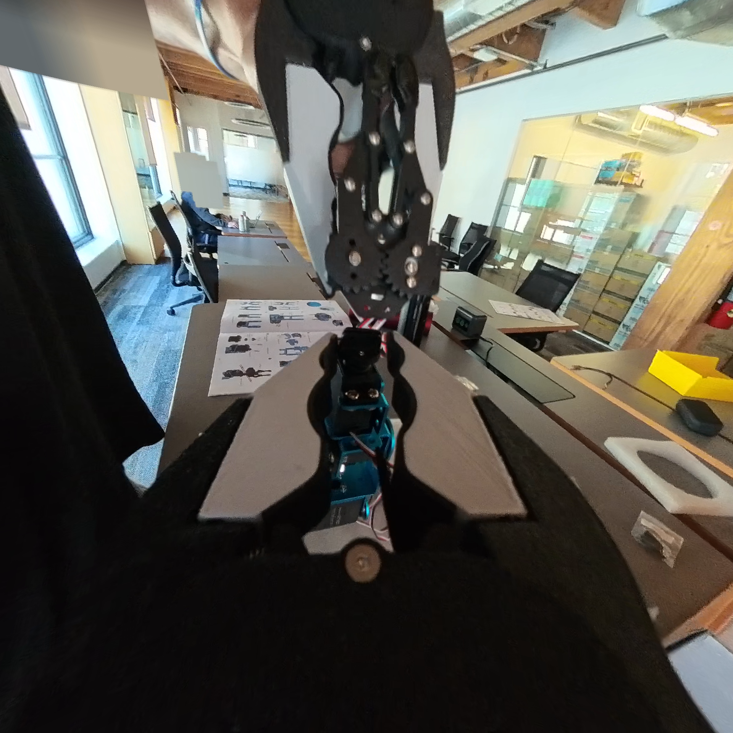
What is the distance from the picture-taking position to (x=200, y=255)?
1599mm

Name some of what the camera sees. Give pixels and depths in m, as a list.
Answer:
- black servo [357,357]: 0.142 m
- printed sheet [270,337]: 0.638 m
- yellow tray [690,376]: 1.184 m

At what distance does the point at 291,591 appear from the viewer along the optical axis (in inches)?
1.89

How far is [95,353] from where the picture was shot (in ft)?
0.830

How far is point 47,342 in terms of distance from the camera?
0.215 meters

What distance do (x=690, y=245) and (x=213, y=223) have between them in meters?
4.271

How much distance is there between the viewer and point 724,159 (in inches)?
111.69

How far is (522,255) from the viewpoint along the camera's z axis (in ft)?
15.706

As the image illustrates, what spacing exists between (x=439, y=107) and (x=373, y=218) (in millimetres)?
81

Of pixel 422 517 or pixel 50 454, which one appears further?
pixel 50 454

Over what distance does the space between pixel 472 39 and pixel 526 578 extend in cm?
517.2

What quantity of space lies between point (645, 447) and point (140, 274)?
4939 millimetres

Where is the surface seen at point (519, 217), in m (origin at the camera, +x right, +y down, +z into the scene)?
(2.374, -2.314, 4.786)

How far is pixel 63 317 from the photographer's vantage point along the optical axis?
22.5cm

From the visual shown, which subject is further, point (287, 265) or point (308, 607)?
point (287, 265)

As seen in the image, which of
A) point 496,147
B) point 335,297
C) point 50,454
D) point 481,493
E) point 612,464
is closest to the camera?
point 481,493

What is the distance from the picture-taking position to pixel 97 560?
0.799 ft

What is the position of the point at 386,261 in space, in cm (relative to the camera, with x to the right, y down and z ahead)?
(0.9, -4.8, 14.0)
